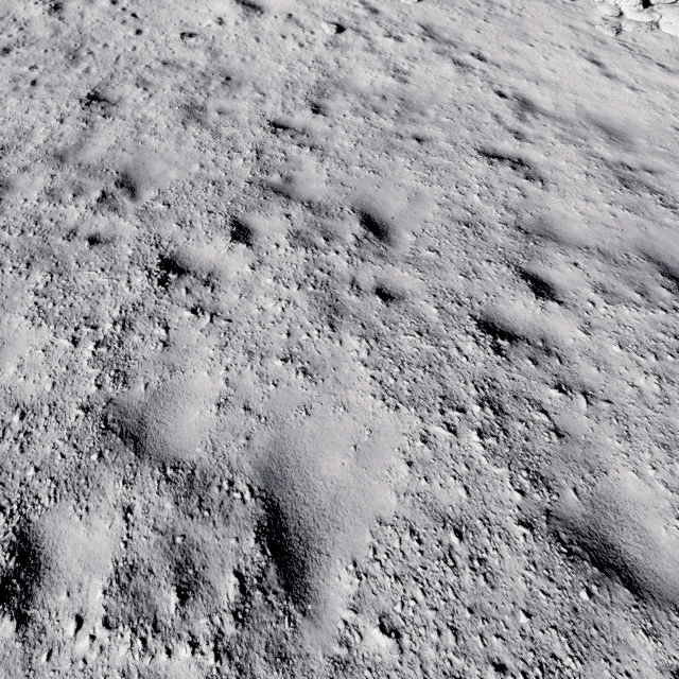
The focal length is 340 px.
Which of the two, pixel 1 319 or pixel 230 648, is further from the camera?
pixel 1 319

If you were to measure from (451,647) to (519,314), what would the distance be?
331 centimetres

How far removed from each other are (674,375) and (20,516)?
6.31 m

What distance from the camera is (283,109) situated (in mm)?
7176

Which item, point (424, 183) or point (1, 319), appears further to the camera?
point (424, 183)

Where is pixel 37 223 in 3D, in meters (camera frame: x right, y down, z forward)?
(-4.41, -1.70, 4.96)

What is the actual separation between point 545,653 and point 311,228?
4.97 metres

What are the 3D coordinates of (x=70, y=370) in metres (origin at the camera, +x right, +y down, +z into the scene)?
(-2.82, 0.33, 3.56)

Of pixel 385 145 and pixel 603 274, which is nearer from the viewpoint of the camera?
pixel 603 274

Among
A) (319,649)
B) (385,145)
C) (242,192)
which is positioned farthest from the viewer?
(385,145)

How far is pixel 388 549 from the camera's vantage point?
2.66 m

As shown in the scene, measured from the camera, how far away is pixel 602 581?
256 centimetres

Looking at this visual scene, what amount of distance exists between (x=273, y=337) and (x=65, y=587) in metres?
2.60

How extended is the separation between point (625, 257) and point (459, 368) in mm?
3273

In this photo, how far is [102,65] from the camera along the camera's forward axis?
8148 mm

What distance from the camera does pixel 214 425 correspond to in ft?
10.6

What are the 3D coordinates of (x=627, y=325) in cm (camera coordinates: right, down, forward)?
(341, -17, 402)

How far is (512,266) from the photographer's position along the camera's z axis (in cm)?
460

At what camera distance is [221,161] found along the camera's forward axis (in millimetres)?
6051

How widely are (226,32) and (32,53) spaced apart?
4.77m

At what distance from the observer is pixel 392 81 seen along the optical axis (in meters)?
7.99

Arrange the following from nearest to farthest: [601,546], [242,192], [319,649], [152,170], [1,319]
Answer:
[319,649] → [601,546] → [1,319] → [242,192] → [152,170]

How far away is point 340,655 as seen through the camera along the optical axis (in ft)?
7.55
